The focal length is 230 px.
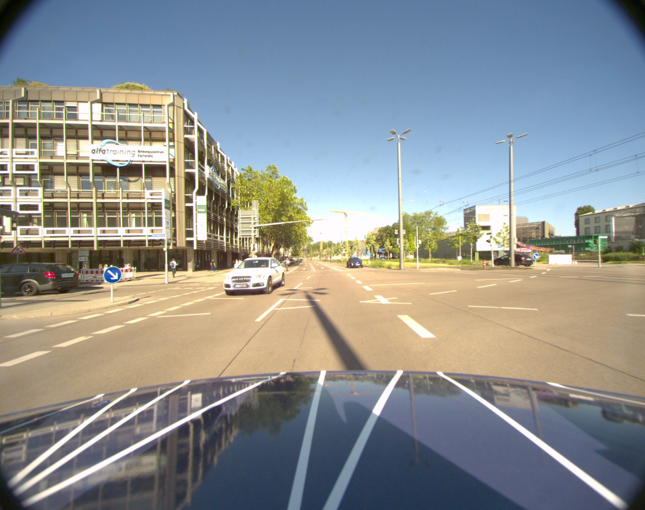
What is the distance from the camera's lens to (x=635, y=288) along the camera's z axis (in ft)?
28.6

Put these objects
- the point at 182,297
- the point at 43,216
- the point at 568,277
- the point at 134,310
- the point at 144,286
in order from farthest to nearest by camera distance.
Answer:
the point at 43,216 → the point at 144,286 → the point at 568,277 → the point at 182,297 → the point at 134,310

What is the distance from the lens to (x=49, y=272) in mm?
11600

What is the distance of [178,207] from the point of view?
1009 inches

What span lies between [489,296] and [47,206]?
131ft

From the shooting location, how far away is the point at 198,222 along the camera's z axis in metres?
26.4

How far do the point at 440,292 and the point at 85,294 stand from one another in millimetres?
18064

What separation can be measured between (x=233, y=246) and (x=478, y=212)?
181 feet

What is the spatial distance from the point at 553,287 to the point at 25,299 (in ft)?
79.6

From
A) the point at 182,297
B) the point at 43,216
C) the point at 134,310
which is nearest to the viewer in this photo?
the point at 134,310

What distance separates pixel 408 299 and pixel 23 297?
19225 millimetres

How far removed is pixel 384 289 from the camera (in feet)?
34.9

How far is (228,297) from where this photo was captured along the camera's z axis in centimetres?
962

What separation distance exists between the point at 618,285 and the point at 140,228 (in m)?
35.6

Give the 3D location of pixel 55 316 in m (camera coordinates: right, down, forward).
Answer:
(-7.98, 1.74, 6.74)

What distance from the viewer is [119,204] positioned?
25078 millimetres

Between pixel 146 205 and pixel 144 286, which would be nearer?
pixel 144 286

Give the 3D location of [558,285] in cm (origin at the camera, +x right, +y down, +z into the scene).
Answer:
(1059, 124, 1021)

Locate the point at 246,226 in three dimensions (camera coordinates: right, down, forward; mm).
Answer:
(-7875, -3110, 23130)

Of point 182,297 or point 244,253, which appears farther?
point 244,253

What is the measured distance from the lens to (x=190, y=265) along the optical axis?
93.7 feet

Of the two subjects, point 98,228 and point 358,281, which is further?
point 98,228

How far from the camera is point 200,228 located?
2640 centimetres
